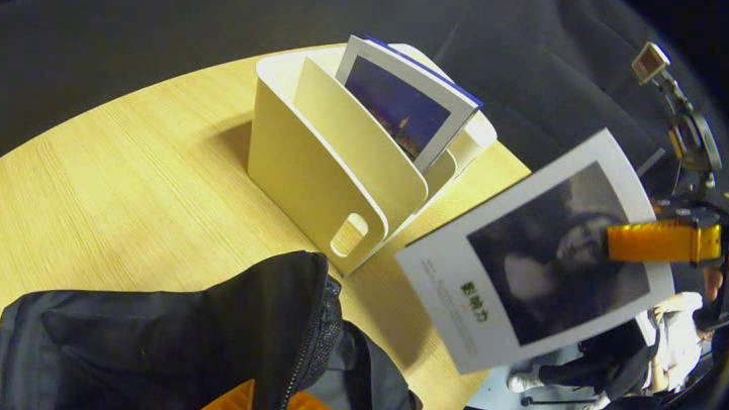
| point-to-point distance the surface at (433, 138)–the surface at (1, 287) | 56.6 cm |
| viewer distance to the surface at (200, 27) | 46.0 cm |
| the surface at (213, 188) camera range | 39.9 cm |
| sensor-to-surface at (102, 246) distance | 29.0 cm |
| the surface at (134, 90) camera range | 46.5 cm |
